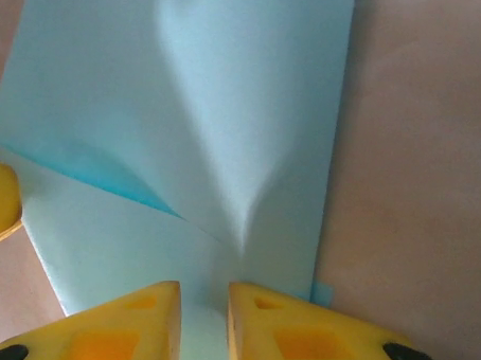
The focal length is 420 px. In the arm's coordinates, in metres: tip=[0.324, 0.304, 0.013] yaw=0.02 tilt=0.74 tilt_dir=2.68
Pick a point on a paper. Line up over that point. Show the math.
Paper: pixel (208, 46)
Where the gripper would land: (215, 299)
Gap right in the picture ≈ -0.001 m
Gap up in the picture ≈ 0.057 m
Picture right, in the arm's axes = (cos(yaw), sin(yaw)) = (cos(0.02), sin(0.02)) = (1.000, 0.020)
Picture up, in the arm's axes = (-sin(yaw), cos(yaw)) = (-0.020, 1.000)
Move = gap right × picture right + gap up × picture up = -0.001 × (1.000, 0.020) + 0.057 × (-0.020, 1.000) = (-0.002, 0.057) m
Target = tip + move = (0.324, 0.304) + (-0.002, 0.057) = (0.322, 0.361) m
Length of the move = √((-0.002)² + 0.057²) = 0.057 m
Lined up already (within 0.02 m)? 0.057 ≥ 0.02, so no
